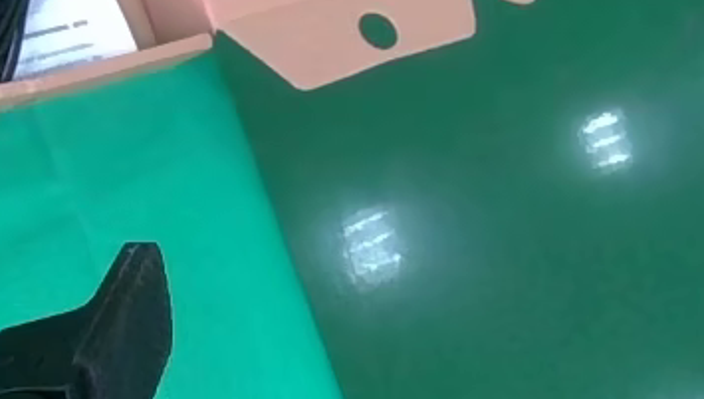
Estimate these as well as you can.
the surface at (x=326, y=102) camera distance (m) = 0.529
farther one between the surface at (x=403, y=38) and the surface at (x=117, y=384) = surface at (x=403, y=38)
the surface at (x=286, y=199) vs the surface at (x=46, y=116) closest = surface at (x=46, y=116)
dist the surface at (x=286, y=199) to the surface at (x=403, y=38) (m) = 0.113
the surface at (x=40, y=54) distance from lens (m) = 0.423
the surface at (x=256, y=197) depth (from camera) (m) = 0.493
